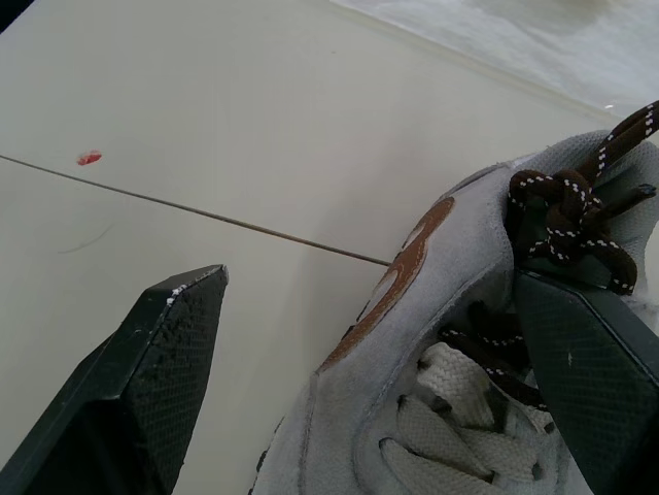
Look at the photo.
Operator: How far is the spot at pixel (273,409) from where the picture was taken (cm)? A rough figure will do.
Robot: About 12 cm from the camera.
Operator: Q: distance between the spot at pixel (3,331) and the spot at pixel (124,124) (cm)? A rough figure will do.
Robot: 9 cm
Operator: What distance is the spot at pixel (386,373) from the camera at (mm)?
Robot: The camera is 92 mm from the spot at pixel (386,373).
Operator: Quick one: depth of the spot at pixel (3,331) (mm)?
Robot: Depth: 120 mm.
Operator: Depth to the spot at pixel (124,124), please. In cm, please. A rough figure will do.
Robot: It's about 16 cm away.
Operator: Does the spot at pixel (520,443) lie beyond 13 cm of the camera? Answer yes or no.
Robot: No.
